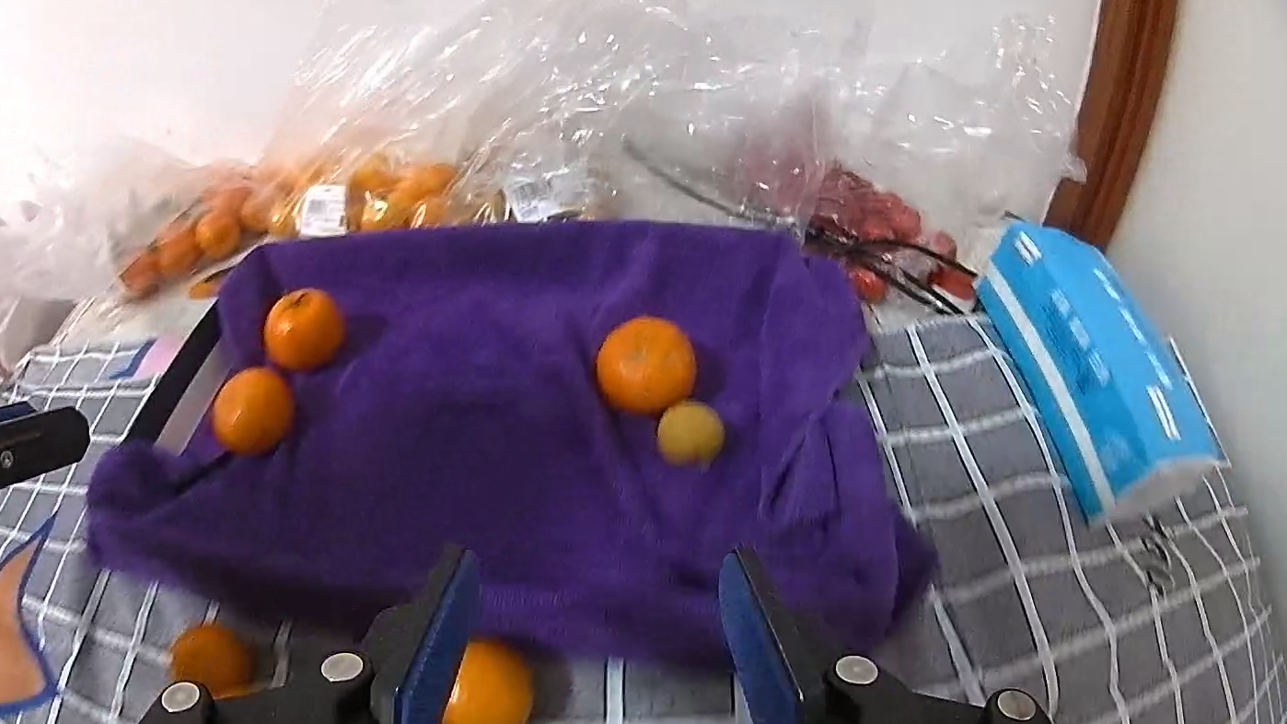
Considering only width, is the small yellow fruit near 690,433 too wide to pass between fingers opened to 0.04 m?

Nope.

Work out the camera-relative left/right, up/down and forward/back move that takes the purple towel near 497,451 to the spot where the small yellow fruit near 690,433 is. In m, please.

0.077 m to the right / 0.008 m up / 0.018 m back.

